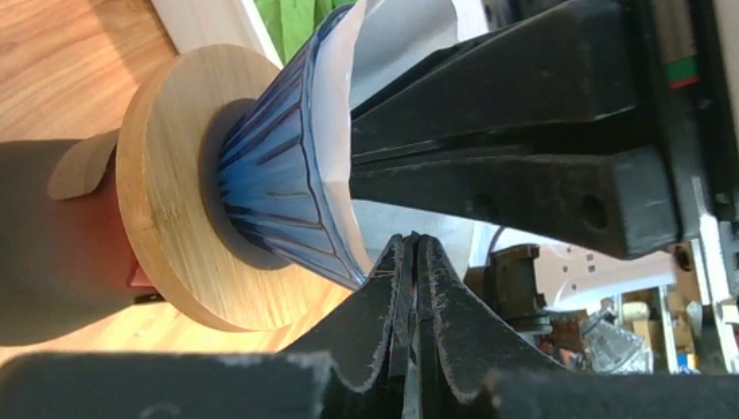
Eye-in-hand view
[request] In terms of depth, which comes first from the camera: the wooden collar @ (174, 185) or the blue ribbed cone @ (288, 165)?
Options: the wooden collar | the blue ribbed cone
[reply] the blue ribbed cone
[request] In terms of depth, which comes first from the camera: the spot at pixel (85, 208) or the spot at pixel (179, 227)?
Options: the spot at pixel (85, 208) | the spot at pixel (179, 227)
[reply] the spot at pixel (179, 227)
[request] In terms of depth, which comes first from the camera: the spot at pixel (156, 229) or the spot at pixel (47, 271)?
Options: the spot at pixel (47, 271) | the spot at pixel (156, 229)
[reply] the spot at pixel (156, 229)
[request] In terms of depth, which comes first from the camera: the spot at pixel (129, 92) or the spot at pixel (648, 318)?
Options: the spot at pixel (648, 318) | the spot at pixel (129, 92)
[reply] the spot at pixel (129, 92)
